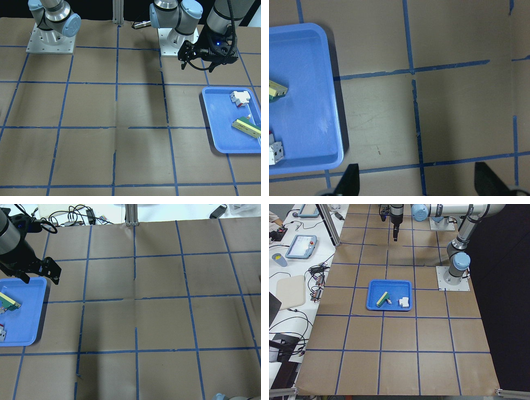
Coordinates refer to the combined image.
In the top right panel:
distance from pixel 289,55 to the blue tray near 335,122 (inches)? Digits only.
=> 7.5
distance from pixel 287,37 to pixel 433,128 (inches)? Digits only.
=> 15.7
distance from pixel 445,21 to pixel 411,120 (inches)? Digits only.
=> 9.6
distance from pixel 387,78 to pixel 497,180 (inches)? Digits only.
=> 14.1
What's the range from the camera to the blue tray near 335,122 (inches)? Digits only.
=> 16.9
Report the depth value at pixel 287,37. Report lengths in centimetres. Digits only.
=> 42.3
